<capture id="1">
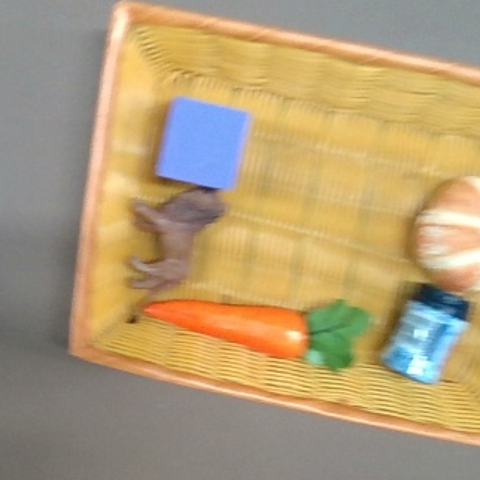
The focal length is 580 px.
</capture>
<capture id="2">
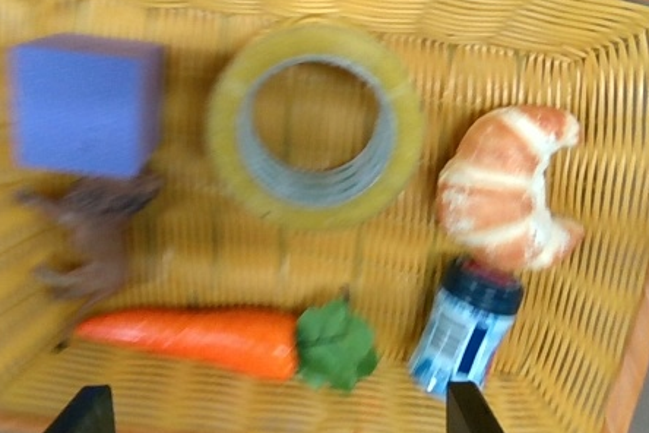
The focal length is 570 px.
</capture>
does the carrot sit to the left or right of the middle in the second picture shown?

Left.

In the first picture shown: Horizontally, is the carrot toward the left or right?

Right.

